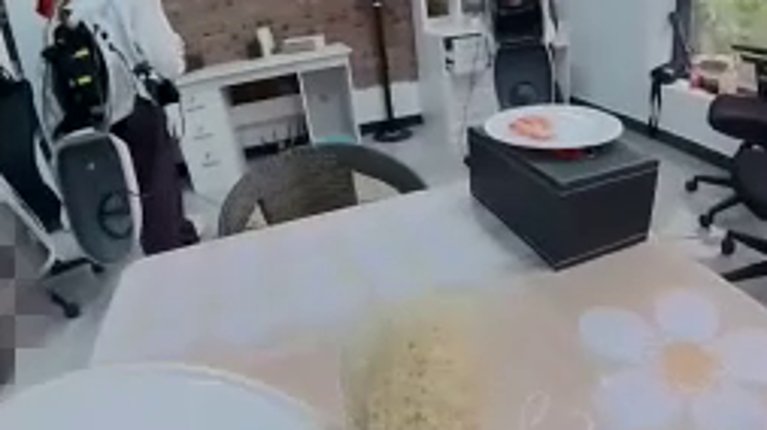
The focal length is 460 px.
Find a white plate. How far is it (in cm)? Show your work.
Location: (577, 125)
Opposite edges: (486, 128), (619, 128)
Size in the image = 619 − 486 = 133 px
True size ≈ 14.8 cm
Depth = focal length × true size ÷ size in the image = 460 × 14.8 ÷ 133 = 51.2 cm
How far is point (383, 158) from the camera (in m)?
1.307
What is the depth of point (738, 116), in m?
1.714
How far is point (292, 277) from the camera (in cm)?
48.1
